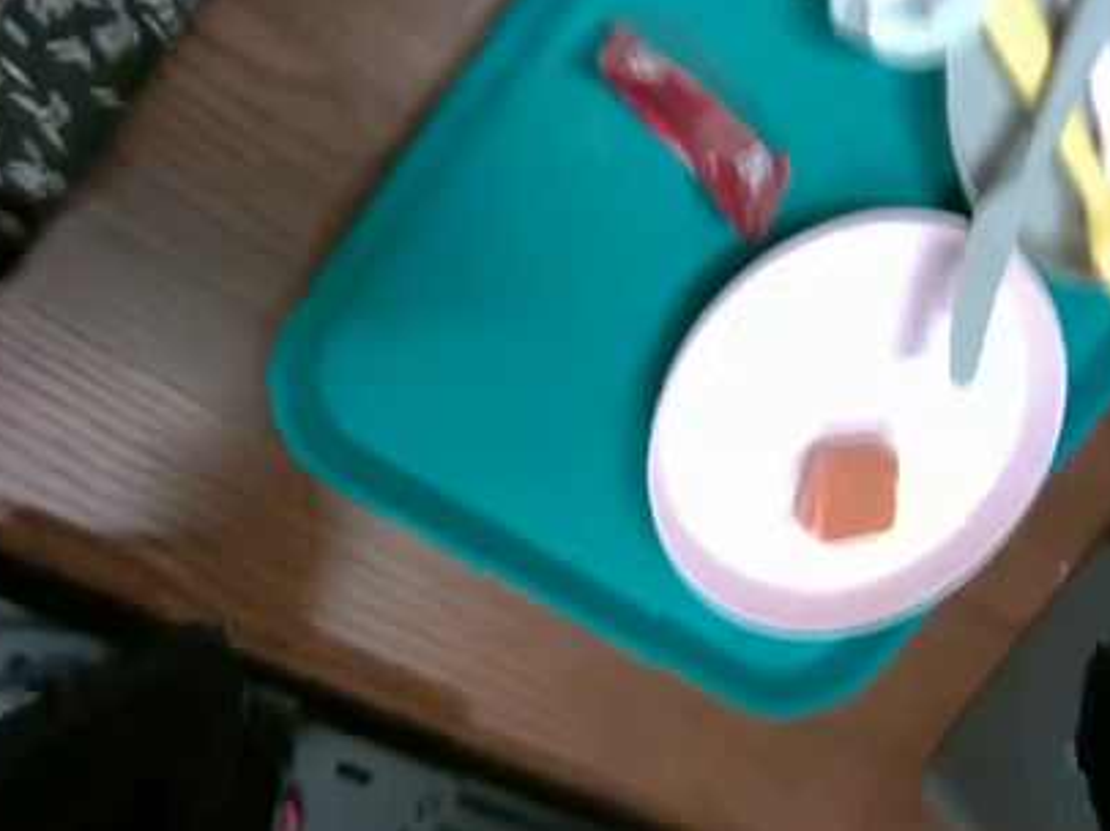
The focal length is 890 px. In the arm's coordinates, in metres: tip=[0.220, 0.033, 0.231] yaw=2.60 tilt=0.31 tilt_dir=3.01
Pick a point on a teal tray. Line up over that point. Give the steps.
Teal tray: pixel (539, 252)
Going straight down, the gripper lands at: (469, 234)
Gap right in the picture ≈ 0.024 m
Gap up in the picture ≈ -0.008 m
Picture right, in the arm's axes = (cos(yaw), sin(yaw)) = (cos(2.60), sin(2.60)) = (-0.857, 0.516)
Picture up, in the arm's axes = (-sin(yaw), cos(yaw)) = (-0.516, -0.857)
Move = gap right * picture right + gap up * picture up = 0.024 * (-0.857, 0.516) + (-0.008) * (-0.516, -0.857) = (-0.016, 0.019) m
Target = tip + move = (0.220, 0.033) + (-0.016, 0.019) = (0.204, 0.052) m
Distance to move = sqrt((-0.016)^2 + 0.019^2) = 0.025 m
Lined up to begin with (within 0.02 m)? 0.025 >= 0.02, so no
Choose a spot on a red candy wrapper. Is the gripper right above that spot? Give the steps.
Red candy wrapper: pixel (734, 162)
Going straight down, the gripper lands at: (469, 234)
Gap right in the picture ≈ 0.091 m
Gap up in the picture ≈ 0.025 m
Picture right, in the arm's axes = (cos(yaw), sin(yaw)) = (cos(2.60), sin(2.60)) = (-0.857, 0.516)
Picture up, in the arm's axes = (-sin(yaw), cos(yaw)) = (-0.516, -0.857)
Move = gap right * picture right + gap up * picture up = 0.091 * (-0.857, 0.516) + 0.025 * (-0.516, -0.857) = (-0.091, 0.026) m
Target = tip + move = (0.220, 0.033) + (-0.091, 0.026) = (0.129, 0.059) m
Distance to move = sqrt((-0.091)^2 + 0.026^2) = 0.095 m
Lined up (within 0.02 m)? 0.095 >= 0.02, so no
